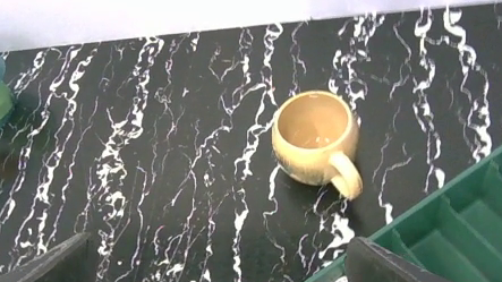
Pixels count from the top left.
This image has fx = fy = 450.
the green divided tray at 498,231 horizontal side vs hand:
Right
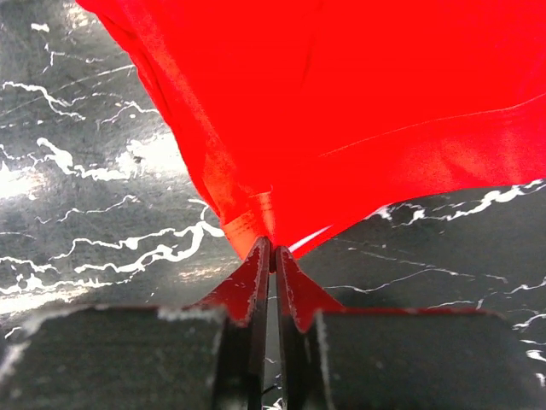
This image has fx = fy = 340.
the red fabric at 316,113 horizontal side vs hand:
Right
